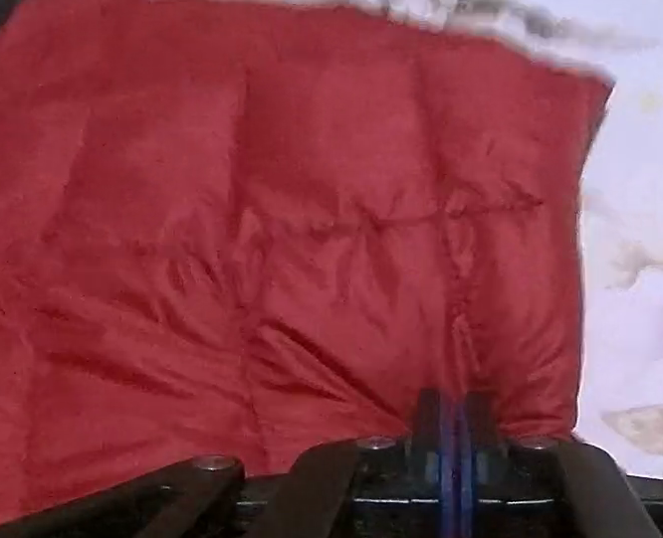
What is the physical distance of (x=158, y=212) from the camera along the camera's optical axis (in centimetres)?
23.1

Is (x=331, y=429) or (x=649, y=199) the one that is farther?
(x=649, y=199)

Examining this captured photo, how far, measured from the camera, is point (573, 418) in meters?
0.164

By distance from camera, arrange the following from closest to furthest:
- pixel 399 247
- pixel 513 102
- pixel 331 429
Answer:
pixel 331 429 < pixel 399 247 < pixel 513 102

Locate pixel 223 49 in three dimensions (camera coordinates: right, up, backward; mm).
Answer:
(-47, 90, -303)

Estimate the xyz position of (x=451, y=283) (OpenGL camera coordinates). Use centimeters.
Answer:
(3.1, -0.4, -19.3)

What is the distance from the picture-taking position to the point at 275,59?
0.292 meters

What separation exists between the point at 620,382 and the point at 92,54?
0.821ft

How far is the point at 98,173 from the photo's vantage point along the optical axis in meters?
0.248

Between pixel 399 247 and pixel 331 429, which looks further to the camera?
pixel 399 247

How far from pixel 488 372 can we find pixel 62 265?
12.9 centimetres

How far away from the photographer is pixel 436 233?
20.7cm

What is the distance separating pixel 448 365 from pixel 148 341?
79 mm

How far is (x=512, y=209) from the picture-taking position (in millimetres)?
210

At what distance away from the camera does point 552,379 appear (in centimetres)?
16.9

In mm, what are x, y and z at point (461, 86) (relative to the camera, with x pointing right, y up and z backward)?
(45, 65, -258)

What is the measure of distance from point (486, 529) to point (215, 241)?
0.467 feet

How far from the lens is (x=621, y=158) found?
0.237 metres

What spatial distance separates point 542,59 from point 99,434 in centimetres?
20.1

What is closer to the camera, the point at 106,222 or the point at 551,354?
the point at 551,354

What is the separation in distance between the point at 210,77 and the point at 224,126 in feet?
0.119

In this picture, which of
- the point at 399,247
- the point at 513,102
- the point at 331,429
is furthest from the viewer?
the point at 513,102

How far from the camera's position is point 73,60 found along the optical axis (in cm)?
30.6
